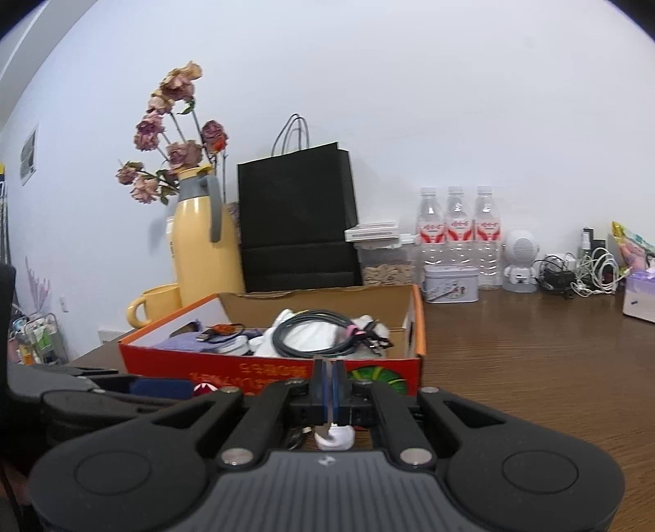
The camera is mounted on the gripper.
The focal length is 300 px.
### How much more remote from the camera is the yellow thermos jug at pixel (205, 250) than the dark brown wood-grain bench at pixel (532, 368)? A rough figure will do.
26 centimeters

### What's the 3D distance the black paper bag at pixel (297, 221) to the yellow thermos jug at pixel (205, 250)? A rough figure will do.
20 centimeters

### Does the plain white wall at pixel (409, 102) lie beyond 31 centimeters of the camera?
yes

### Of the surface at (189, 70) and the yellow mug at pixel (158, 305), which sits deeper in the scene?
the yellow mug at pixel (158, 305)

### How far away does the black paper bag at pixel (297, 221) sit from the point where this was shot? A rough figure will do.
63 centimeters

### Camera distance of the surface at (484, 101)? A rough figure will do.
54 centimeters

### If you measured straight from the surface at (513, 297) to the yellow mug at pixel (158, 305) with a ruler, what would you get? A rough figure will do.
74 centimeters

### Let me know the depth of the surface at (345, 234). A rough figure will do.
60 centimeters

